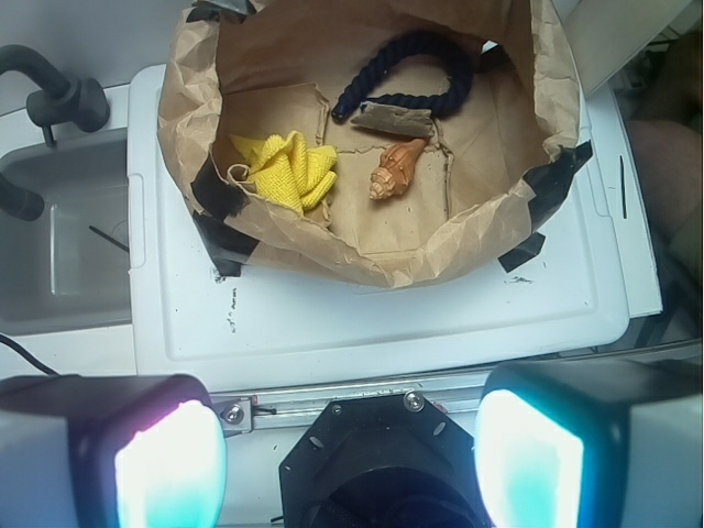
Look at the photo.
[request] Relative to the camera, is the point at [43, 267] nearer than the point at [574, 196]?
[reply] no
[request] camera to the point at [256, 168] distance pls
Give it in cm.
[reply] about 26.4 centimeters
[request] Distance of the point at [43, 267] relative to the point at [256, 168] in cm?
[reply] about 27.2 centimeters
[request] Which would the camera see as farther away: the point at [506, 52] or the point at [273, 121]?
[reply] the point at [273, 121]
[request] How far away does the point at [536, 295] sit from the point where this was shot in cm?
[reply] about 28.6 centimeters
[request] In the actual world, the point at [536, 295] is how far from the point at [574, 196] in cm?
[reply] about 9.1 centimeters
[request] I want to know how far the point at [265, 99] is from the camera. Give it in cm.
[reply] about 30.1 centimeters
